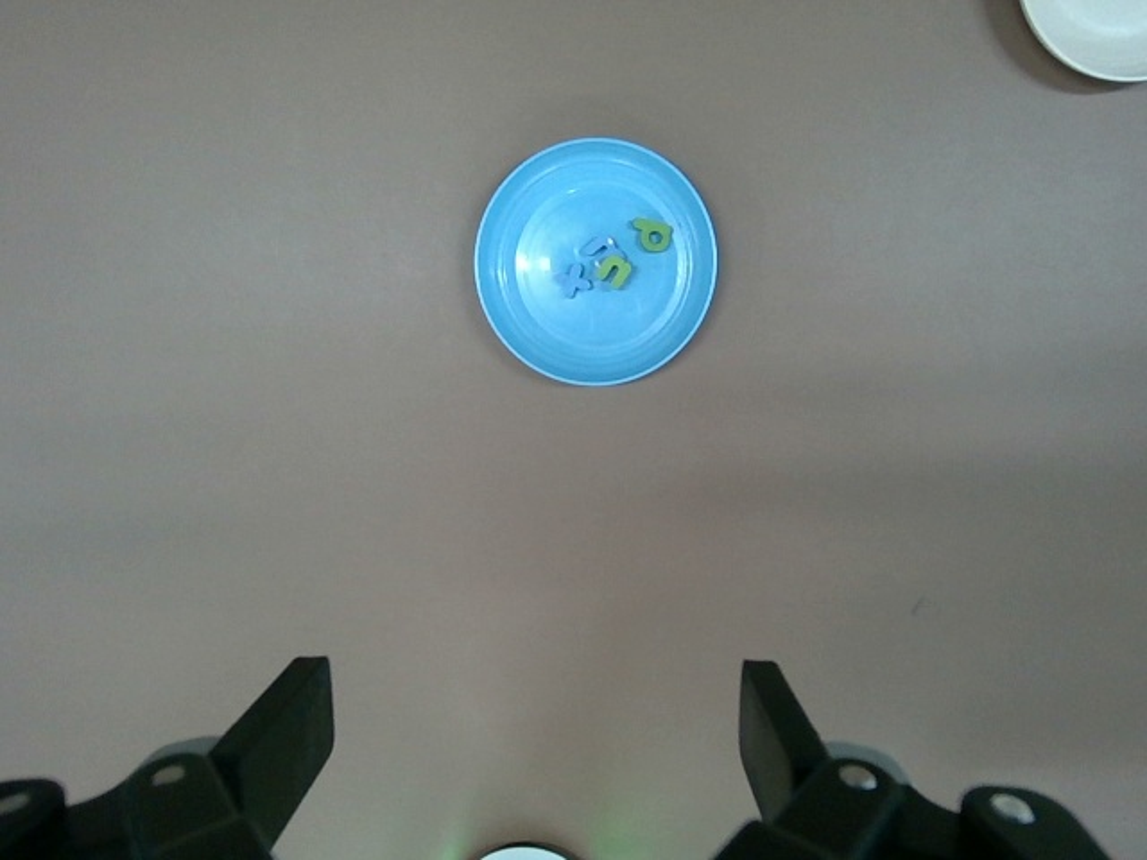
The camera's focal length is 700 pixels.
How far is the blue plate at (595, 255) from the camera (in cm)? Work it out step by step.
True size: about 19.8 cm
Edge pixels: (595, 138), (595, 384)
Apparent size = 384 - 138 = 246 px
Distance = focal length * true size / apparent size = 700 * 19.8 / 246 = 56.3 cm
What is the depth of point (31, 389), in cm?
62.5
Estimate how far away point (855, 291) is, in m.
0.593
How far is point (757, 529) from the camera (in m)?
0.636
